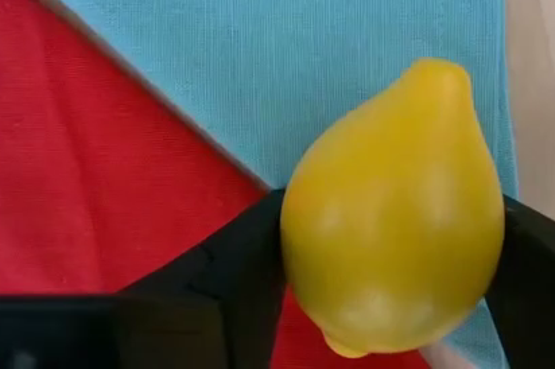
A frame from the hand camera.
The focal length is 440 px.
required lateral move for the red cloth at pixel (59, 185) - Left.
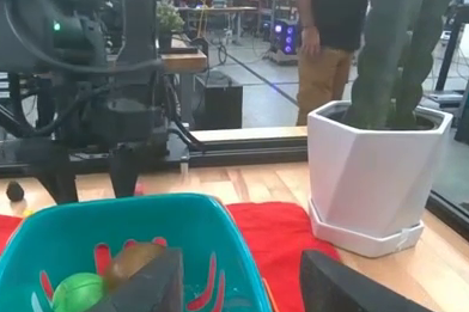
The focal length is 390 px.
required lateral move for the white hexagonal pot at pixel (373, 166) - Right.
